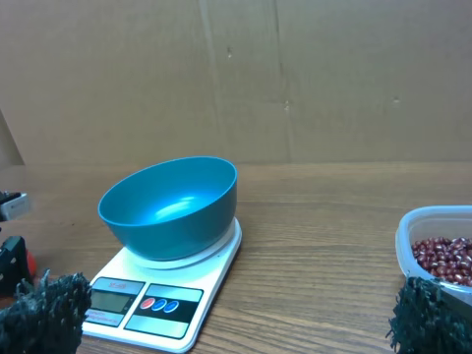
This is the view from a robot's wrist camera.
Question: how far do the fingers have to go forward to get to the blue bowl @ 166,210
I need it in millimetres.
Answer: 325 mm

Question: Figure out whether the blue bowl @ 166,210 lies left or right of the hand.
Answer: Left

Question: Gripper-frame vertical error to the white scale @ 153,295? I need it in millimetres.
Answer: 186 mm down

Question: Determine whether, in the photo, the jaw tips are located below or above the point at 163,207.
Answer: Below

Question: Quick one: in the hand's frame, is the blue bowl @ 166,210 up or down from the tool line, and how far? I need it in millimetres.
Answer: 166 mm down

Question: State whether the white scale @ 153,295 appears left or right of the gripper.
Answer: Left

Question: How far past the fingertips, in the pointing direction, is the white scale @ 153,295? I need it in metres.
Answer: 0.183 m

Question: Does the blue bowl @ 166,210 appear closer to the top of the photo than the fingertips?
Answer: Yes

